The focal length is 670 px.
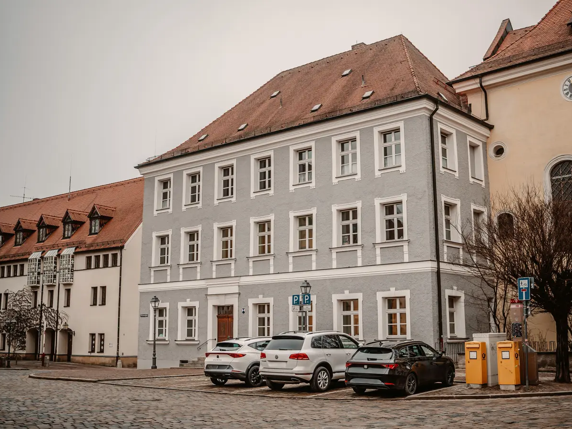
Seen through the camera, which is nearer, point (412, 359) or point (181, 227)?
point (412, 359)

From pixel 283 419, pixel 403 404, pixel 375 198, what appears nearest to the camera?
pixel 283 419

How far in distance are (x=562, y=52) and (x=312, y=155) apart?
12.0 m

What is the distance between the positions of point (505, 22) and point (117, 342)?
102 feet

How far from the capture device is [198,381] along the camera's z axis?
994 inches

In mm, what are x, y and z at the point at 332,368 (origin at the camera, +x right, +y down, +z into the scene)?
(1396, 4612, 20025)

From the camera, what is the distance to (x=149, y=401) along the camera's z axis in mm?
17339

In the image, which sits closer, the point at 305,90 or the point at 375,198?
the point at 375,198

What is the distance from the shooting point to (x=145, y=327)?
119ft

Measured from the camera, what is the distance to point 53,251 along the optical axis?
4977 cm

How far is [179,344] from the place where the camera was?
113ft

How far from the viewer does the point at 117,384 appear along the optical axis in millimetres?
24421

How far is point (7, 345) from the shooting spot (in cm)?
4966

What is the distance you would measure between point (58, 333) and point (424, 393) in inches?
1427

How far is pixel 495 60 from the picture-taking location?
32034 mm

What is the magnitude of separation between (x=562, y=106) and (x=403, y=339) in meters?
12.9

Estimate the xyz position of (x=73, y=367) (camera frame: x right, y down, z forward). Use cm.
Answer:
(-1251, 902, 3982)

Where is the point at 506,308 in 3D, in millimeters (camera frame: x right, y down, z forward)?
(9203, 3922, 27548)

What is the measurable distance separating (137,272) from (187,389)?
23.2 m

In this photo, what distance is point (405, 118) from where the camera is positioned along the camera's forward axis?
28056mm

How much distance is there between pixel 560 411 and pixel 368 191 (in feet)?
54.1

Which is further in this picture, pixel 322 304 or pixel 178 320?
pixel 178 320

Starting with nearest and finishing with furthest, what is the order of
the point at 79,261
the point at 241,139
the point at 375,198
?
the point at 375,198
the point at 241,139
the point at 79,261
